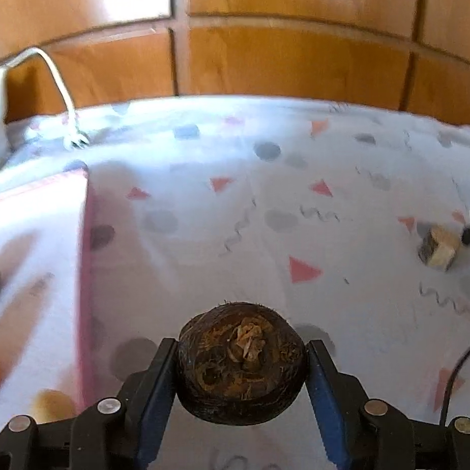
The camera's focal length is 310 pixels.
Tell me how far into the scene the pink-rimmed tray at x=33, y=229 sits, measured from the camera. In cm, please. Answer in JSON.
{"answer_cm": 24.8}
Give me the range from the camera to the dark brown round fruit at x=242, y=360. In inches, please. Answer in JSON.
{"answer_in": 3.9}
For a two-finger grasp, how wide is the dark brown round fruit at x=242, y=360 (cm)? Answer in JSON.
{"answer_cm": 4.5}
